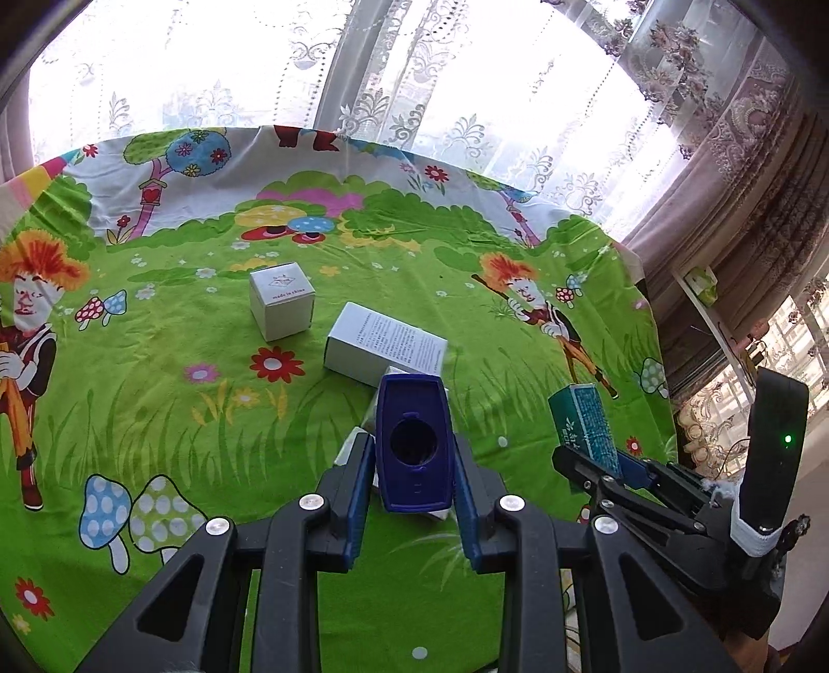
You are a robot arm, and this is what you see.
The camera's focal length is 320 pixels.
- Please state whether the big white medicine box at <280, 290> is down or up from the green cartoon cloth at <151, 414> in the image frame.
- up
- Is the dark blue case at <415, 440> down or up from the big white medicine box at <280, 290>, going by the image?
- down
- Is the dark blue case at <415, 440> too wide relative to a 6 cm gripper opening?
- no
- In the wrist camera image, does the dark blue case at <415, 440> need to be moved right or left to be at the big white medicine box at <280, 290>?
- left
